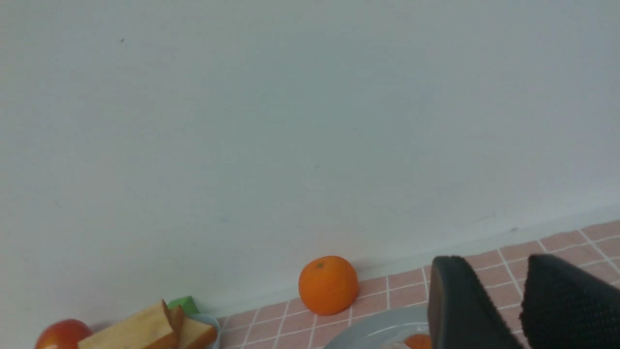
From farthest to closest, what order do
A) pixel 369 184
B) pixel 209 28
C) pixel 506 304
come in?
pixel 369 184, pixel 209 28, pixel 506 304

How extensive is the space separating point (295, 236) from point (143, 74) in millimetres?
286

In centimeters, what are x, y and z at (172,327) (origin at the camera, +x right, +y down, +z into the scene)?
(-17.9, 17.7, 53.8)

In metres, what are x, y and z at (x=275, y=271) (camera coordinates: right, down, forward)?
(-0.063, 0.128, 0.633)

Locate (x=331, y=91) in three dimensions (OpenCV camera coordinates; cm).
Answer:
(1.4, -11.0, 53.0)

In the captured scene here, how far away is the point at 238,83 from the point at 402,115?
20.4 centimetres

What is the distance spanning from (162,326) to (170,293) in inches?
5.35

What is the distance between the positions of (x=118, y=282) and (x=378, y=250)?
1.292 ft

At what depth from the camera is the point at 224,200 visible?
59.9 centimetres

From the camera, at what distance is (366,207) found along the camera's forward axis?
58.1 cm

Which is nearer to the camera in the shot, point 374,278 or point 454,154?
point 454,154

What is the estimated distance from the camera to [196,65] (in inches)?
21.09

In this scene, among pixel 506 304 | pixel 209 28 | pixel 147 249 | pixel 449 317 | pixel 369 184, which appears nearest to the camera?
pixel 449 317

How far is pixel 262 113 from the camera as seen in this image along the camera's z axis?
1.801 ft

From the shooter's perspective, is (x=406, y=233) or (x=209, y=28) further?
(x=406, y=233)

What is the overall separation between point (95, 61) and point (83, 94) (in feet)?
0.155

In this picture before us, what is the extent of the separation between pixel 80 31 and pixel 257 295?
1.371ft

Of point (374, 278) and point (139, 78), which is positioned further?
point (374, 278)

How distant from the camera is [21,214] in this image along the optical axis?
64.1 cm

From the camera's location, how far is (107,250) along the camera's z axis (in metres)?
0.649

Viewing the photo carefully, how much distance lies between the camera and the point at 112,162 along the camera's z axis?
23.45 inches

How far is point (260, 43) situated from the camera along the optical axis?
0.518 metres

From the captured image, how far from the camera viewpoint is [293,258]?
622 millimetres
